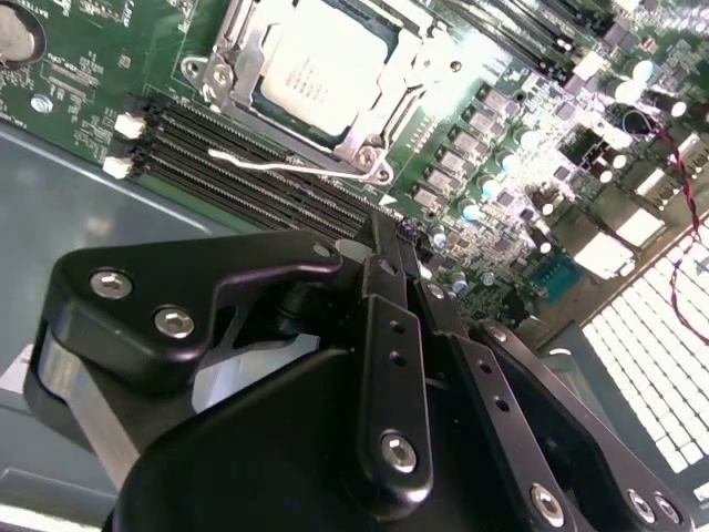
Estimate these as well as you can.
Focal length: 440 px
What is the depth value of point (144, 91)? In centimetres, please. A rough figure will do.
19 centimetres
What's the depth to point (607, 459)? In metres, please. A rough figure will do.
0.08 metres
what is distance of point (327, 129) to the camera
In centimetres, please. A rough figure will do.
19 centimetres
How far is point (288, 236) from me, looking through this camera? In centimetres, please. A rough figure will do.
11 centimetres
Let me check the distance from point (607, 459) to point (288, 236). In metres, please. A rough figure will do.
0.08 metres
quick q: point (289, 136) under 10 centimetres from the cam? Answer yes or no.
no
